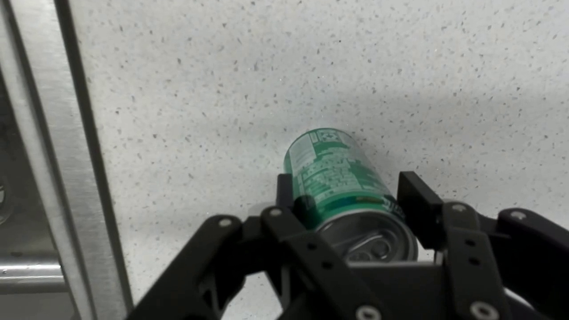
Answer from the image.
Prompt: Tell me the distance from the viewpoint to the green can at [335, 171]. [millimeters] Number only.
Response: 158

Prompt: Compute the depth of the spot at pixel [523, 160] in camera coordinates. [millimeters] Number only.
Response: 251

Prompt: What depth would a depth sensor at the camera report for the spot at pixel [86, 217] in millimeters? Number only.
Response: 237

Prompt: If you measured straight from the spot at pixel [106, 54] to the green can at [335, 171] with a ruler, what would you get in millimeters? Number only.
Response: 156

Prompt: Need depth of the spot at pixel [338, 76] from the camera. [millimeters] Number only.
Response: 214

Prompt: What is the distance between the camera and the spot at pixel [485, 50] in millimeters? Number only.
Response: 215

